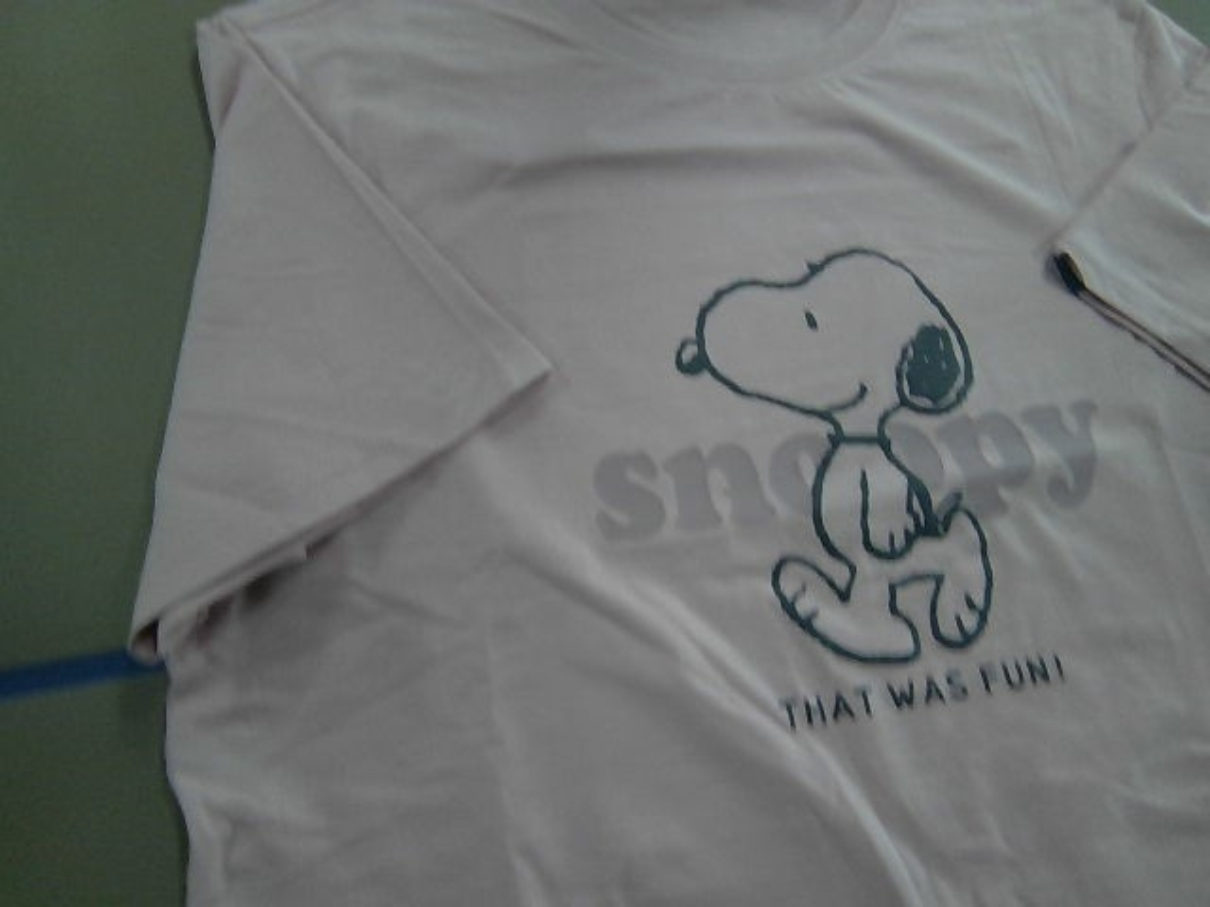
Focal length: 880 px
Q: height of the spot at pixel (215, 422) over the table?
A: 0.0 centimetres.
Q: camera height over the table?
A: 31.1 centimetres.
